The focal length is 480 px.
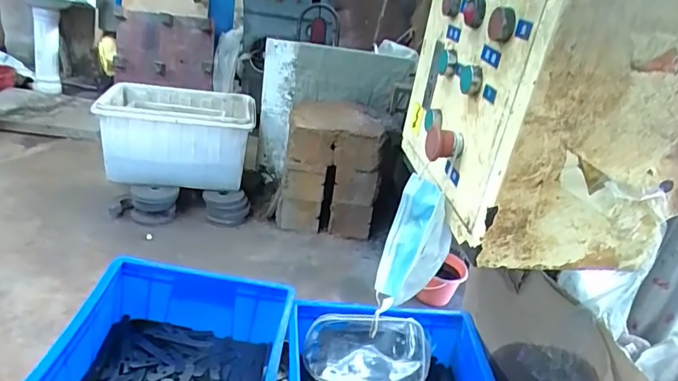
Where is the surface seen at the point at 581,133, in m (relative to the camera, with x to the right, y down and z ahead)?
(0.206, -0.049, 0.408)

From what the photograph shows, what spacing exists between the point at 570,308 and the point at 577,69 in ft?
1.019

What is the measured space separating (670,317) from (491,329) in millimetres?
243

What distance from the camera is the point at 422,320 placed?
31.17 inches

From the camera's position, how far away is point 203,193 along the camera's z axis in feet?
7.261

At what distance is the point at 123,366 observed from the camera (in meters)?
0.730

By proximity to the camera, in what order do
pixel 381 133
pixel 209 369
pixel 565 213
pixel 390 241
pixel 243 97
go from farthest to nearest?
pixel 243 97
pixel 381 133
pixel 209 369
pixel 390 241
pixel 565 213

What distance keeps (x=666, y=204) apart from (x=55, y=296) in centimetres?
188.5

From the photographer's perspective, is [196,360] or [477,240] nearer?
[477,240]

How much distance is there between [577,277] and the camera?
24.63 inches

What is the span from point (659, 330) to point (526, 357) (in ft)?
0.526

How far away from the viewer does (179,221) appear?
222.1 cm

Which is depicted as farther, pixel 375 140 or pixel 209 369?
pixel 375 140

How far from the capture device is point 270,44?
2330mm

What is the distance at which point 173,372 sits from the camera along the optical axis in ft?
2.359

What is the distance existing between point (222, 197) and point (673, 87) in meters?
1.979

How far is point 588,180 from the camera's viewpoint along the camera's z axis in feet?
1.412

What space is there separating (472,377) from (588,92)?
50.8cm

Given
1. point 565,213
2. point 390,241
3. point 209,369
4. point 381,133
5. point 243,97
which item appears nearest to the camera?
point 565,213

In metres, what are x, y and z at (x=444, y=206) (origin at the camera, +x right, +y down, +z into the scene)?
(0.117, 0.018, 0.529)

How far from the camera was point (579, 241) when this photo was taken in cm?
46.8

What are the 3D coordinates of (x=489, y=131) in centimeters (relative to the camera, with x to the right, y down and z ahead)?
(14.3, -5.6, 45.5)

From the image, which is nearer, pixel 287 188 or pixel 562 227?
pixel 562 227
